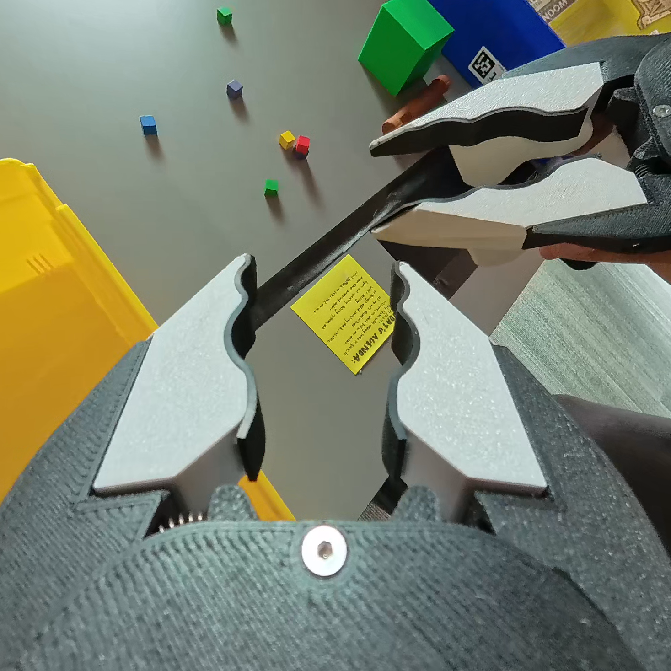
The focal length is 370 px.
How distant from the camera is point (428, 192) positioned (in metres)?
0.380

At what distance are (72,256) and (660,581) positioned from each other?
0.933 ft

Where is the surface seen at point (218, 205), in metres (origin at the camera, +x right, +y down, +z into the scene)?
(-0.098, -0.111, 0.298)

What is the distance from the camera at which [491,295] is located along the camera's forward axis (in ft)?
1.248

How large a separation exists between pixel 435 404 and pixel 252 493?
14.5 cm

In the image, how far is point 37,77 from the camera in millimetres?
266

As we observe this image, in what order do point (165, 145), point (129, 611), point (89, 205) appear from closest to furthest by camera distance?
1. point (129, 611)
2. point (89, 205)
3. point (165, 145)

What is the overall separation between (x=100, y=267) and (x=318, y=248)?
183 millimetres

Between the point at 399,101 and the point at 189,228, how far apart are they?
0.922 feet

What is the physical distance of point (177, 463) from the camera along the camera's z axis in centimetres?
6.7

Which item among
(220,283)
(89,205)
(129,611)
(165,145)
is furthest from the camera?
(165,145)

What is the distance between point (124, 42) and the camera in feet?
0.969

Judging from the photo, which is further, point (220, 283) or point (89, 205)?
point (89, 205)

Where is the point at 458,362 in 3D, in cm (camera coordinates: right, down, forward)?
(2.9, 0.6, 8.8)

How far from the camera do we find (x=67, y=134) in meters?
0.267

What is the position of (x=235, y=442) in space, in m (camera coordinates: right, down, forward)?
(-0.019, 0.019, 0.071)

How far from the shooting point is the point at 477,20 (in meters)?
0.382

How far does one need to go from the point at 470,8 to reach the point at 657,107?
370 mm

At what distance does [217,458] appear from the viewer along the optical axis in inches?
2.71

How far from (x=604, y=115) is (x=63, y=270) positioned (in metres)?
0.327

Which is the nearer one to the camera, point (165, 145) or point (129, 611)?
point (129, 611)

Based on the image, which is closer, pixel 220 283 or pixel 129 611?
pixel 129 611

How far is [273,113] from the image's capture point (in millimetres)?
334
